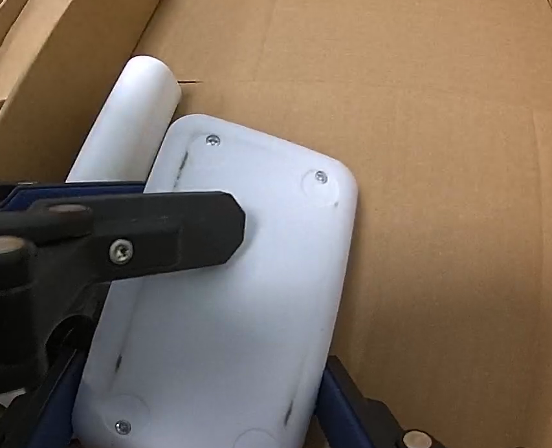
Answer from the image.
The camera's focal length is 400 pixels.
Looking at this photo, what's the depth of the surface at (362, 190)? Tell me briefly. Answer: The surface at (362, 190) has a depth from the camera of 15 centimeters.
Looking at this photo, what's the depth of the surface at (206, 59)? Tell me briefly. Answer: The surface at (206, 59) has a depth from the camera of 20 centimeters.
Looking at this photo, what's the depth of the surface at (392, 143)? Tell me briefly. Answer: The surface at (392, 143) has a depth from the camera of 16 centimeters.
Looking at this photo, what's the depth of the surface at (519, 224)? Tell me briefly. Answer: The surface at (519, 224) has a depth from the camera of 13 centimeters.
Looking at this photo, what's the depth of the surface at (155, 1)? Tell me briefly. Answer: The surface at (155, 1) has a depth from the camera of 23 centimeters.
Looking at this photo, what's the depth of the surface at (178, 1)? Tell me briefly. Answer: The surface at (178, 1) has a depth from the camera of 24 centimeters.
